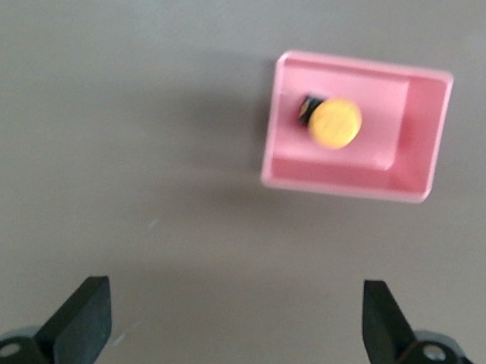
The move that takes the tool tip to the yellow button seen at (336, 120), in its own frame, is 7 cm right, 5 cm up and 18 cm forward.
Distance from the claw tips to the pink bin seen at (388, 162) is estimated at 30 cm.
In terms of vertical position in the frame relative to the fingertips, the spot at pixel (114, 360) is further down.
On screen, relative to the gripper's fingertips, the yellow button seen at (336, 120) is higher.
